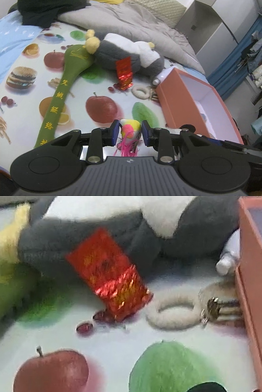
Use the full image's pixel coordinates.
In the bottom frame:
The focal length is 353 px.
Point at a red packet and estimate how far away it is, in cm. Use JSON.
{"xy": [111, 276], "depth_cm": 40.5}
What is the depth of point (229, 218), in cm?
38.8
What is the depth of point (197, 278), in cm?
43.5
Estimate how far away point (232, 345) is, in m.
0.354
